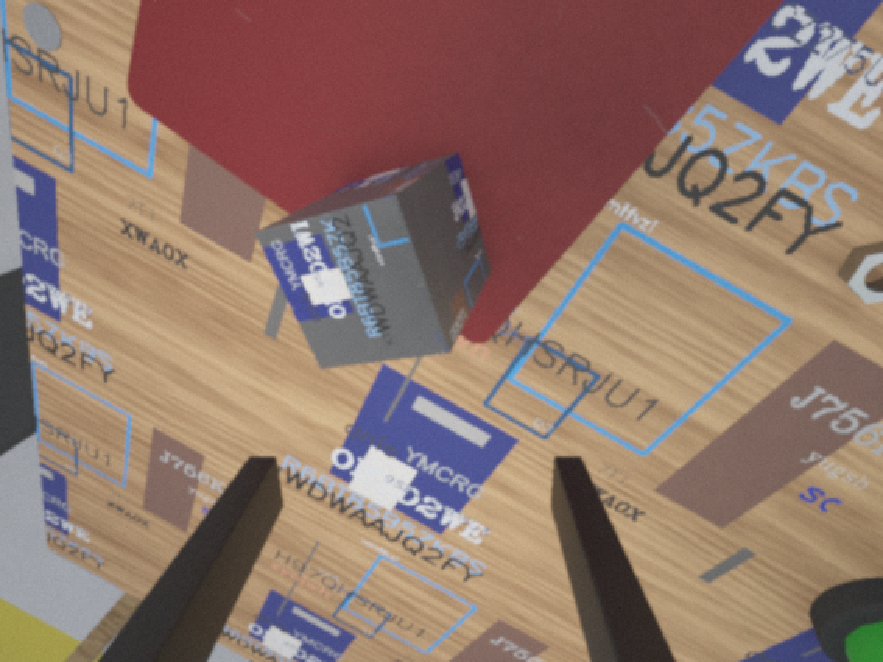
Prompt: Which way to the coin near [42, 27] from the tool tip, left or right?
Options: right | left
Response: left

Prompt: Which way to the box near [382, 265] from the tool tip, left or right?
Options: left | right
Response: left

Prompt: Which way to the spot at [752, 172] from the tool tip, left or right?
Options: right | left
Response: right

Prompt: Which way to the spot at [248, 334] from the tool tip, left or right?
Options: right | left
Response: left

Prompt: Which way to the spot at [380, 0] from the tool tip, left or right?
Options: left | right
Response: left

